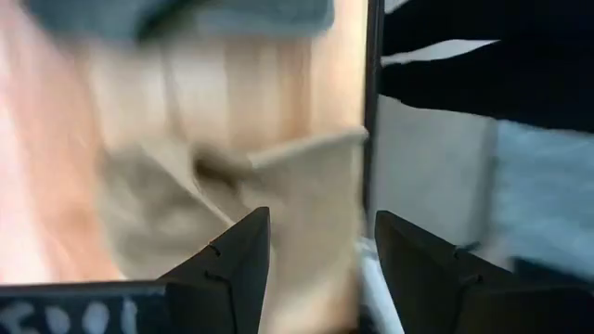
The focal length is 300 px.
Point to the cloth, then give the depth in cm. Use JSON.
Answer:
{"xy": [297, 159], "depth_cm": 28.3}

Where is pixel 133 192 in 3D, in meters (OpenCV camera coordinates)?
(-0.120, 0.016, 0.215)

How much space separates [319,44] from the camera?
0.27 meters

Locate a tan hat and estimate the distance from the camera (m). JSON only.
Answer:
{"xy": [159, 203], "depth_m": 0.221}

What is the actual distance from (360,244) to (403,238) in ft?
0.90

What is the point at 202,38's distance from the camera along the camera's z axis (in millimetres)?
226

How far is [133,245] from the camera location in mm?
222

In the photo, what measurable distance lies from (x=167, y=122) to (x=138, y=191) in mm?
55

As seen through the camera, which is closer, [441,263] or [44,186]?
[441,263]

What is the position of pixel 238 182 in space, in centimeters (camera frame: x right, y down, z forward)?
(-5.3, 1.1, 26.1)

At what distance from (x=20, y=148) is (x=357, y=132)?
27.0 centimetres

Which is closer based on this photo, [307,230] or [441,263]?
[441,263]

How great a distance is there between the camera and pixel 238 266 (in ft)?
0.22

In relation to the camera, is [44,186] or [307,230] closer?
[44,186]

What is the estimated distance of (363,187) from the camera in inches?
13.10

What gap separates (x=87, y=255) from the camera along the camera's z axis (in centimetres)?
22.0

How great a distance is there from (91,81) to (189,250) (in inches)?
5.51

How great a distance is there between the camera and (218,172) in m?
0.25

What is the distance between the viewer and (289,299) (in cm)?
31.6
